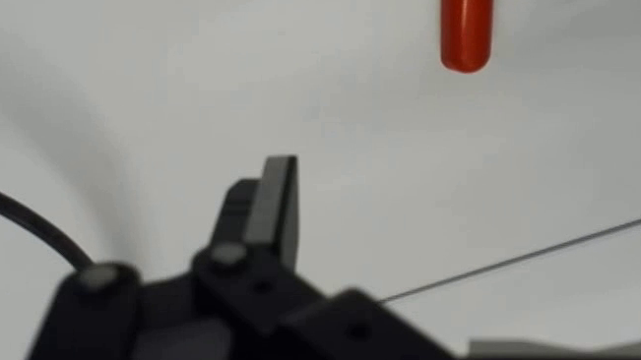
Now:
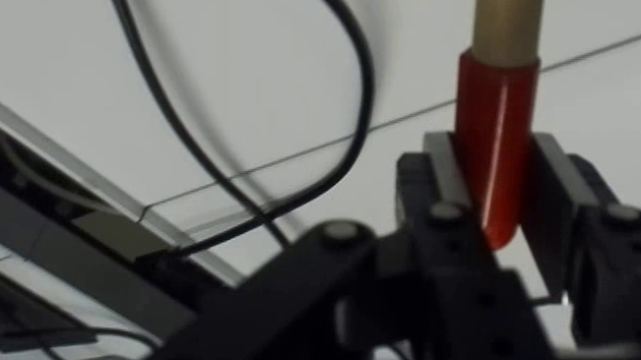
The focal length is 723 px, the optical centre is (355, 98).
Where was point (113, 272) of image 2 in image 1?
out of view
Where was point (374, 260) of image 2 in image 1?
on the gripper
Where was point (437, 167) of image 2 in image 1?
on the gripper
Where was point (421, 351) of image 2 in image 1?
on the gripper
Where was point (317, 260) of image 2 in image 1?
on the gripper
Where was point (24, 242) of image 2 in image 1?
out of view
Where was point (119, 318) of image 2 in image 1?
out of view
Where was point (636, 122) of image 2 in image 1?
out of view
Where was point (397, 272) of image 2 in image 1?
on the gripper
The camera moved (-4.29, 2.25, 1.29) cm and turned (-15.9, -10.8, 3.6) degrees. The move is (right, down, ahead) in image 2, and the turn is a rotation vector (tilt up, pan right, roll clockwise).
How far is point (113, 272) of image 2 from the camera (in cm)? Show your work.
In image 1: out of view, so can't triangulate
Depth by eye ≈ 63.1 cm
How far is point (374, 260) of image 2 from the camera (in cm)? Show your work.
In image 1: it moves with the camera, so can't triangulate
Depth by eye ≈ 11.9 cm
